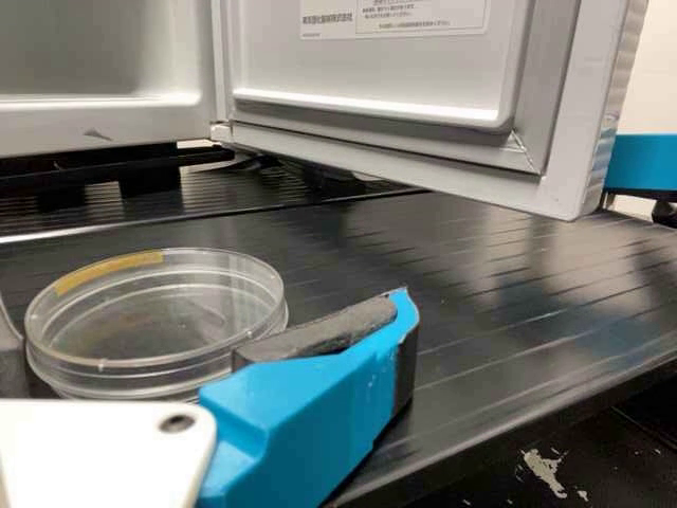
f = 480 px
Q: Give the 3D distance separating the surface at [243, 188] and the surface at [530, 315]. In centimeters, please.
A: 29.8
Q: Give the 3D distance separating the surface at [362, 293] and the surface at [20, 275]. In centimeters, please.
A: 17.9
Q: Give the 3D distance separating the surface at [125, 202] and the surface at [486, 138]. In centimeters, please.
A: 28.8
Q: What's the depth to the surface at [486, 138] in centimeters?
A: 25.2
Q: Do you think the surface at [243, 188] or the surface at [77, 260] is closer to the camera?
A: surface at [77, 260]
